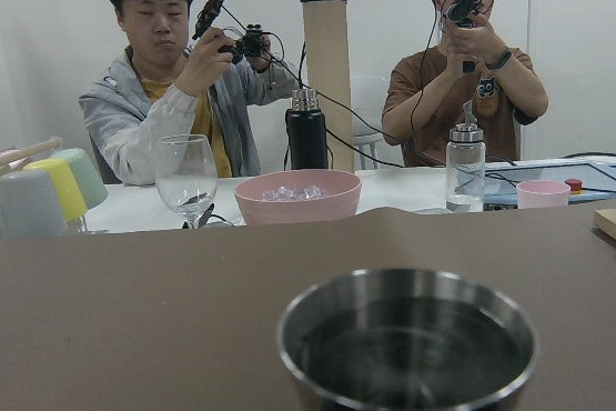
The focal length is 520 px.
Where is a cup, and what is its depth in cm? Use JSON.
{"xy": [536, 192], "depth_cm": 74.3}
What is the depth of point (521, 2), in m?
2.365
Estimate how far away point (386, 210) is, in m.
0.602
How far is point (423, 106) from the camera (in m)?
1.377
